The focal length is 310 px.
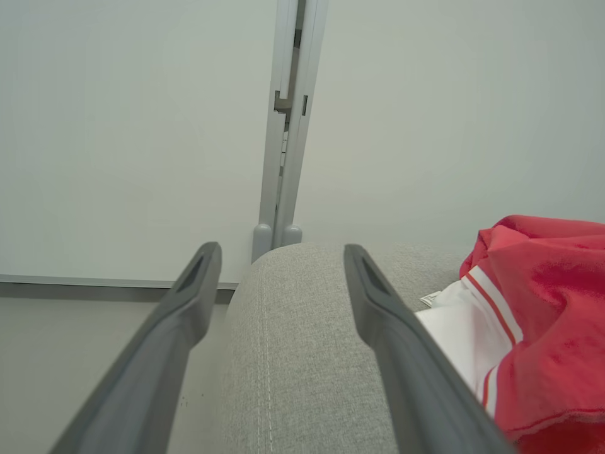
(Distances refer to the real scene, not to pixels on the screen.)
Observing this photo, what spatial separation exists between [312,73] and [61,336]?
71.2cm

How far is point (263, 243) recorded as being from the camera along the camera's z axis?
0.658m

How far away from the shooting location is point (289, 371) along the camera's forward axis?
0.220 m

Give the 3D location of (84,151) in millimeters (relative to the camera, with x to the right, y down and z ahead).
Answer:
(-400, -139, 524)

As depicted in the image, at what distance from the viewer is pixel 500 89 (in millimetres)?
618

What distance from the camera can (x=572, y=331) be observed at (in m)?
0.138

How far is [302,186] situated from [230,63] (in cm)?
26.0

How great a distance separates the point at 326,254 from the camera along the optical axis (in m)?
0.353

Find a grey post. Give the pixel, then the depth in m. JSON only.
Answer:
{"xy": [295, 127], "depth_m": 0.580}

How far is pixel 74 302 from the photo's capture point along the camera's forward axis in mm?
662

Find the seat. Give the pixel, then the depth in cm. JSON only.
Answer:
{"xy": [296, 353], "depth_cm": 23.2}

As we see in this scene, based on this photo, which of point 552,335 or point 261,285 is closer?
point 552,335

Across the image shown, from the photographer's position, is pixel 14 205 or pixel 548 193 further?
pixel 548 193

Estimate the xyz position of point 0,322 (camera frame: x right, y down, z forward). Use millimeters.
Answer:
(-636, 203, 572)

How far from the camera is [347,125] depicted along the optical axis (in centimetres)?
59.5

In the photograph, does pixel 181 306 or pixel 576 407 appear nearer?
pixel 181 306

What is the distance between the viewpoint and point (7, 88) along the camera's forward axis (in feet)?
1.494

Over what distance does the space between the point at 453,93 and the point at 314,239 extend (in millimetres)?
390

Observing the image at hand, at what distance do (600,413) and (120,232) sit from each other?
0.688 metres
